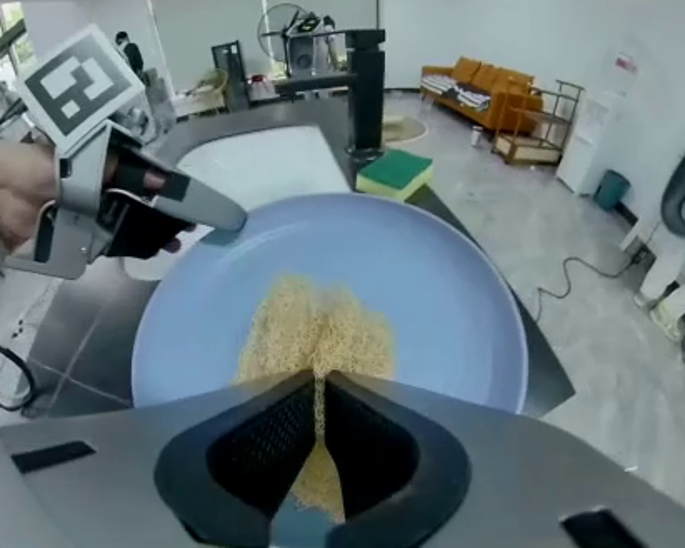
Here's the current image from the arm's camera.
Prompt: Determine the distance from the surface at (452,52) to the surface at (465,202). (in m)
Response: About 3.031 metres, straight-line.

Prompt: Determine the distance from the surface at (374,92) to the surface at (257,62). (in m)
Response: About 3.905 metres, straight-line.

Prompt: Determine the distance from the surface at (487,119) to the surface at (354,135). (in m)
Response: About 2.521 metres, straight-line.

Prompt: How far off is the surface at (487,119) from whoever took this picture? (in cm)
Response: Maybe 200.1 centimetres.

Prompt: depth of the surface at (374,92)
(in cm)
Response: 29.2 centimetres from the camera.

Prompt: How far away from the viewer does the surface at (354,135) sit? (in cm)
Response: Looks like 34.3 centimetres.

